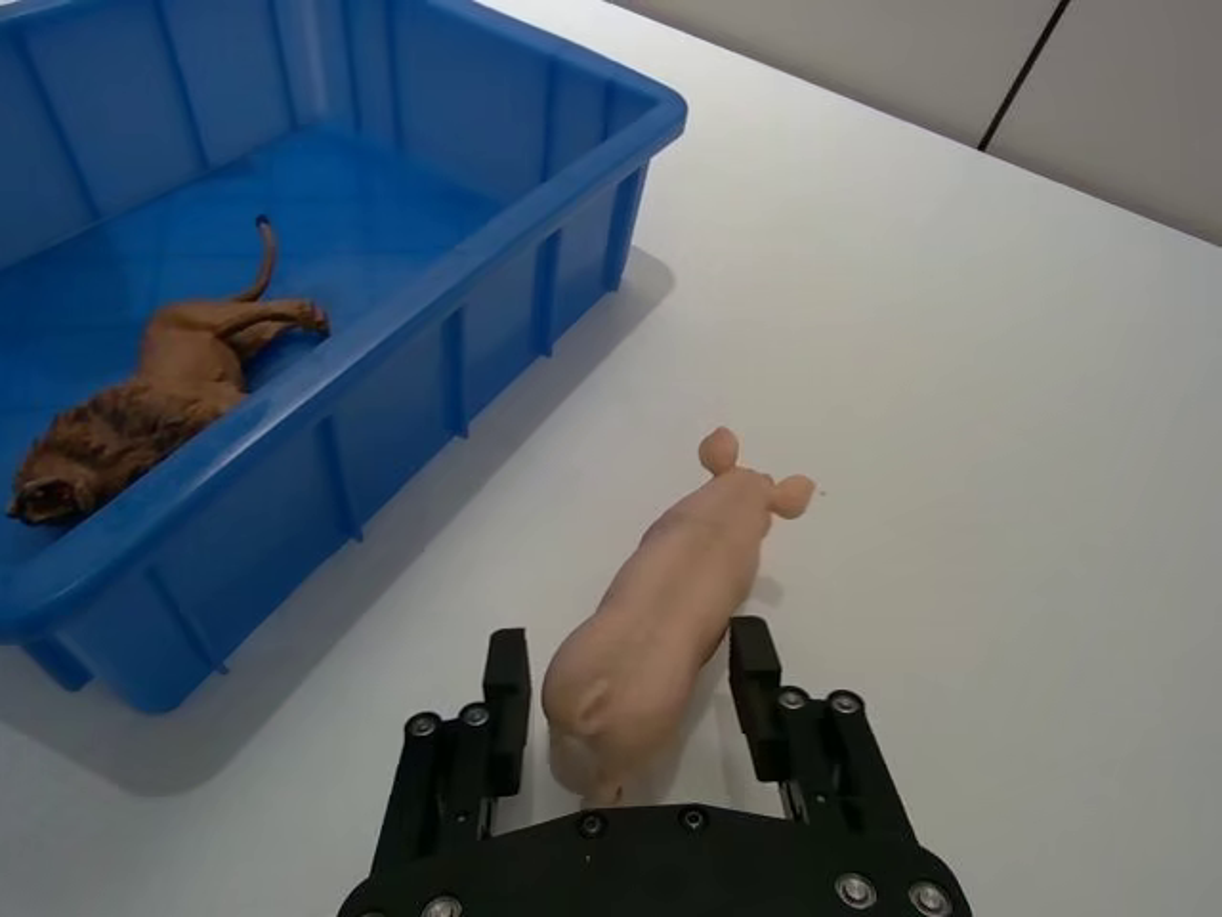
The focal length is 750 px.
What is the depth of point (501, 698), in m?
0.151
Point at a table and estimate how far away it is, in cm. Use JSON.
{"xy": [955, 383], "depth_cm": 28.8}
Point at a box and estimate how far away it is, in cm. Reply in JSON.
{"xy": [650, 125], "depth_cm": 23.4}
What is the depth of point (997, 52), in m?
0.391
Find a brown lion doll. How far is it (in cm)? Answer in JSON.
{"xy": [155, 392], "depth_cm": 18.4}
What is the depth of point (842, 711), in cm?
14.3
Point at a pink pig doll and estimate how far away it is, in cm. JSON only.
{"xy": [669, 575], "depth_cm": 16.1}
